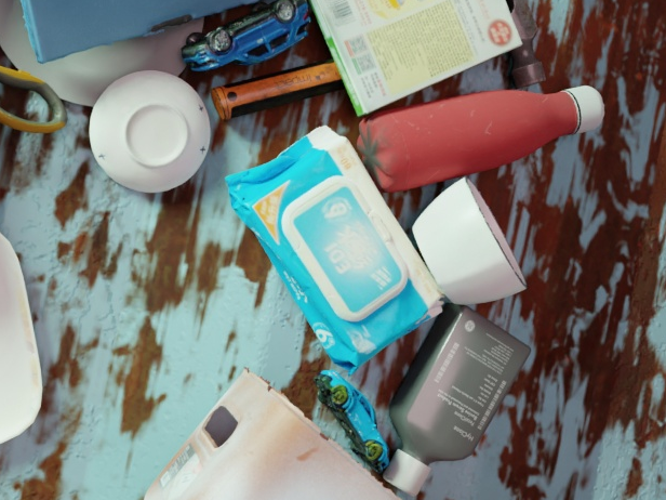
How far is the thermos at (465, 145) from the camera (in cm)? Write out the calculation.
Edges: (363, 159), (602, 99)
Physical size across the line of sight ≈ 22.8 cm
Size in pixels = √((602 - 363)² + (159 - 99)²) = 246 px
Focal length ≈ 990 px
Depth = focal length × physical size / size in pixels = 990 × 22.8 / 246 = 91.8 cm
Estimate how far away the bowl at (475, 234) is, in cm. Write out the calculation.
Edges: (443, 190), (501, 299)
Physical size across the line of sight ≈ 11.1 cm
Size in pixels = √((501 - 443)² + (299 - 190)²) = 123 px
Depth = focal length × physical size / size in pixels = 990 × 11.1 / 123 = 89.3 cm
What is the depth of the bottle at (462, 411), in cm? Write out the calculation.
Edges: (492, 322), (397, 490)
Physical size across the line of sight ≈ 17.9 cm
Size in pixels = √((492 - 397)² + (490 - 322)²) = 193 px
Depth = focal length × physical size / size in pixels = 990 × 17.9 / 193 = 91.8 cm
